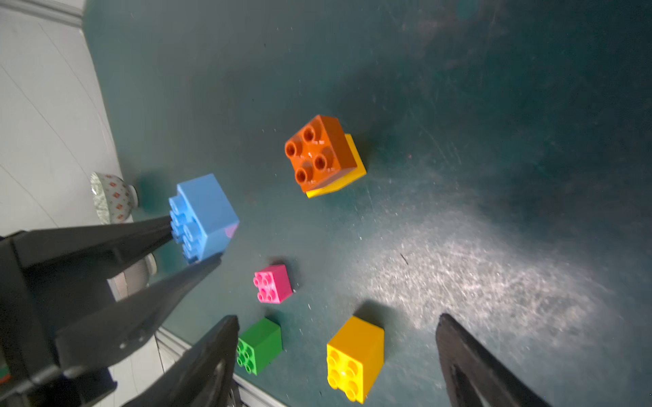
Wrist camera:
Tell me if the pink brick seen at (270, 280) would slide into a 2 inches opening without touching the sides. yes
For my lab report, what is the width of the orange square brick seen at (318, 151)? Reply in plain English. That'd be about 1.4 inches.
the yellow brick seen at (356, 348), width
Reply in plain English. That'd be about 1.9 inches.
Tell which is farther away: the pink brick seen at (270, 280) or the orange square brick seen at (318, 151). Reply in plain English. I'd go with the pink brick.
